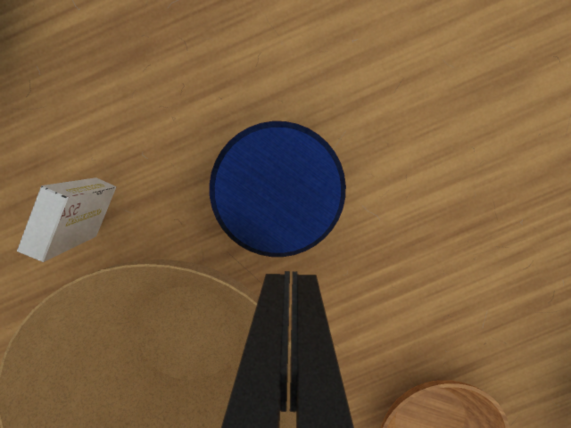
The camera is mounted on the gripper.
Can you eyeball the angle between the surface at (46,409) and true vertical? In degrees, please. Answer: 22
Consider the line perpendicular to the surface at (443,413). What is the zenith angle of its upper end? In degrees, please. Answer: 0
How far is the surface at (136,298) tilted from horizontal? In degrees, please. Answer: 50
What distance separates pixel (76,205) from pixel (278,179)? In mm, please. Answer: 116
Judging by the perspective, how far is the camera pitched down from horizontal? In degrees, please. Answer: 80
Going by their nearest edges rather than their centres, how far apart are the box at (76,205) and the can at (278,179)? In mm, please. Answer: 68
